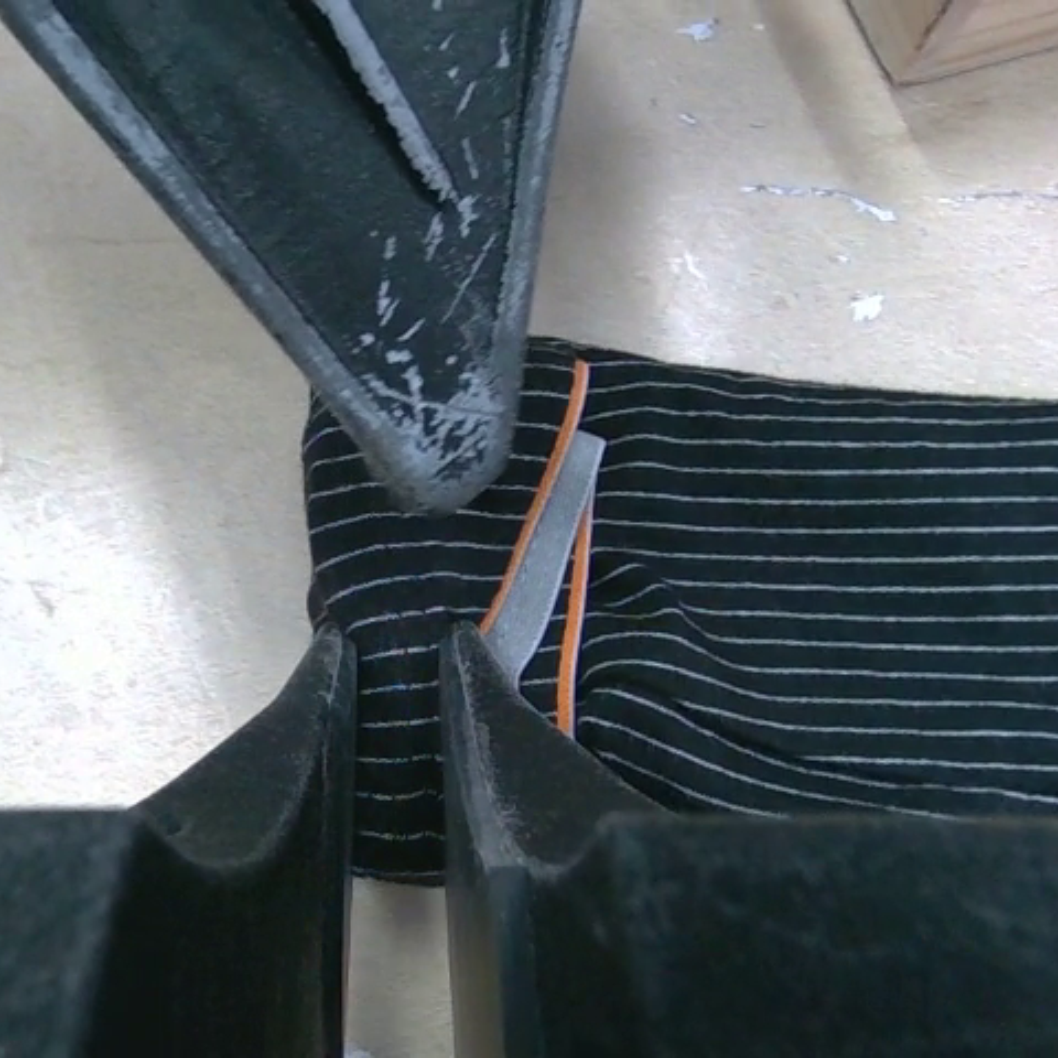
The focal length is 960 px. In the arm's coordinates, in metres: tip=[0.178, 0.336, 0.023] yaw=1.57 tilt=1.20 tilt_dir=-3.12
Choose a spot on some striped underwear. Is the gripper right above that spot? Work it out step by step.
Striped underwear: at (926, 605)
Going straight down, the gripper lands at: (402, 647)
Offset right in the picture ≈ 0.088 m
Offset up in the picture ≈ 0.008 m
Picture right, in the arm's axes = (cos(yaw), sin(yaw)) = (cos(1.57), sin(1.57)) = (0.001, 1.000)
Picture up, in the arm's axes = (-sin(yaw), cos(yaw)) = (-1.000, 0.001)
Move = offset right × picture right + offset up × picture up = 0.088 × (0.001, 1.000) + 0.008 × (-1.000, 0.001) = (-0.008, 0.088) m
Goal = tip + move = (0.178, 0.336) + (-0.008, 0.088) = (0.170, 0.424) m
Distance to move = √((-0.008)² + 0.088²) = 0.088 m
Lined up (within 0.02 m)? 0.088 ≥ 0.02, so no
